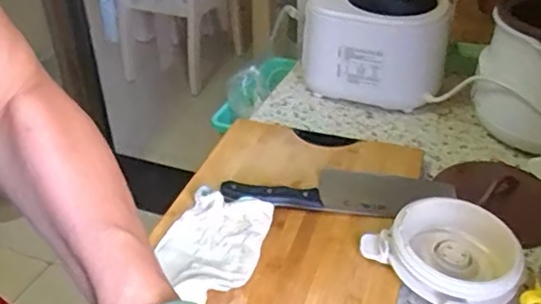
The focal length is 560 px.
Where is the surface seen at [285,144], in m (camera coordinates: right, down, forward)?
(0.021, -0.011, 0.813)

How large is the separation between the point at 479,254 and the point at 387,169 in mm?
161

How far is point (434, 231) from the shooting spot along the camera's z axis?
65.6 centimetres

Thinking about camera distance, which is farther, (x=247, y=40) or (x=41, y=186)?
(x=247, y=40)

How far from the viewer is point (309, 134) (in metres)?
0.840

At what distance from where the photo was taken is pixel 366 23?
2.816 feet

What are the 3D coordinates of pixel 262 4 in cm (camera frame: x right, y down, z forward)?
(-3.5, -69.3, 264.2)

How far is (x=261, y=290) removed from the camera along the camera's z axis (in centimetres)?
60.6

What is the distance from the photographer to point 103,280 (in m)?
0.318

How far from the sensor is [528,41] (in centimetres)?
72.7

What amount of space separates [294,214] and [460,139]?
33.3cm

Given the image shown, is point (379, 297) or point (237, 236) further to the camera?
point (237, 236)

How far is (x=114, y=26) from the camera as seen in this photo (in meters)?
2.430

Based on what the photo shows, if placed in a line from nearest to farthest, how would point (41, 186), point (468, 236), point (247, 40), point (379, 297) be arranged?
point (41, 186), point (379, 297), point (468, 236), point (247, 40)

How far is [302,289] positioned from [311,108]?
410 mm

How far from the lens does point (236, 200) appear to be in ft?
2.300

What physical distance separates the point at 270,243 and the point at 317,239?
5.6 cm

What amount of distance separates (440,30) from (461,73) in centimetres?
18.8

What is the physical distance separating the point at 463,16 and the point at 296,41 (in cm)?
35.1

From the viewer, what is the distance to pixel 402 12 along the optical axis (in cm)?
87.6

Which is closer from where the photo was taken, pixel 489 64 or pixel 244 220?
pixel 244 220

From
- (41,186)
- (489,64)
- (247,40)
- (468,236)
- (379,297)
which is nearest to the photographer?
(41,186)

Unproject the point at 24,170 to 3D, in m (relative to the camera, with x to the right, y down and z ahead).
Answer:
(-0.153, 0.011, 0.368)
